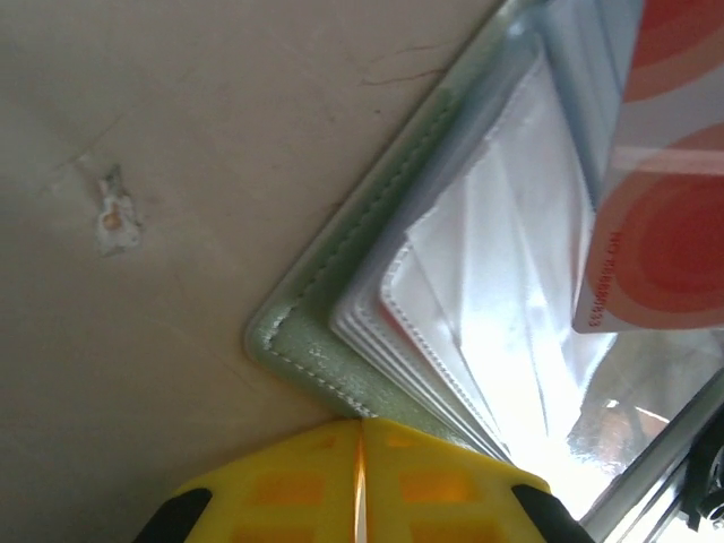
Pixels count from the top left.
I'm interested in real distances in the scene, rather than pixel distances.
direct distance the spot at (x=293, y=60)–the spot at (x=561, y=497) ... 0.18 metres
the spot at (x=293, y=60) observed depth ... 0.07 metres
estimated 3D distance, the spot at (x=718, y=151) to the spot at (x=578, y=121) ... 0.03 metres
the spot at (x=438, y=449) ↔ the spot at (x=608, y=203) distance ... 0.07 metres
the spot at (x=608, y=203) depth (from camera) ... 0.10 metres
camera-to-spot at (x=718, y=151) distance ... 0.09 metres
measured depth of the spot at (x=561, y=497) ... 0.17 metres
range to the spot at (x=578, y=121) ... 0.11 metres
